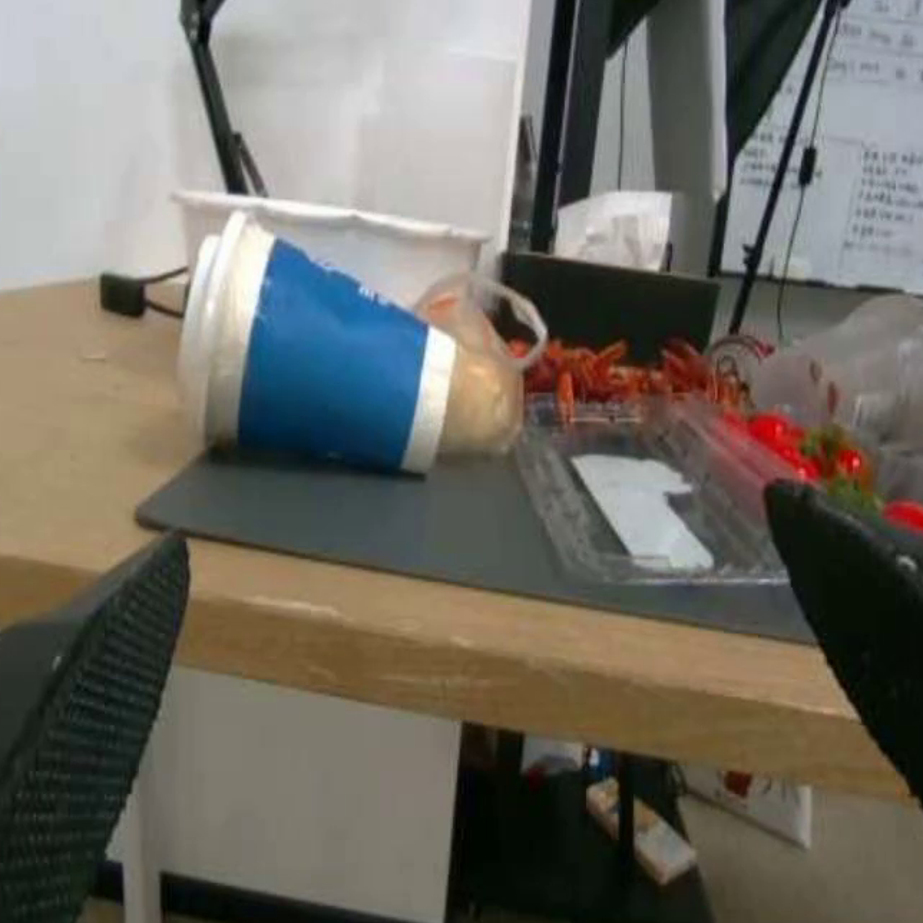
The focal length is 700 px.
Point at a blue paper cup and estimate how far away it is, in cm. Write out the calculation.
Position in the image: (307, 366)
Opposite edges: (185, 320), (451, 369)
Span in the image = √((451 − 185)² + (369 − 320)²) = 270 px
True span ≈ 12.3 cm
Depth = focal length × true span ÷ span in the image = 700 × 12.3 ÷ 270 = 31.9 cm
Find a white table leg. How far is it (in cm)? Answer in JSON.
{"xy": [135, 896], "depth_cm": 96.8}
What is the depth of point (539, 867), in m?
1.114
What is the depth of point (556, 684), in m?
0.223
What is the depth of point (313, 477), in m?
0.326
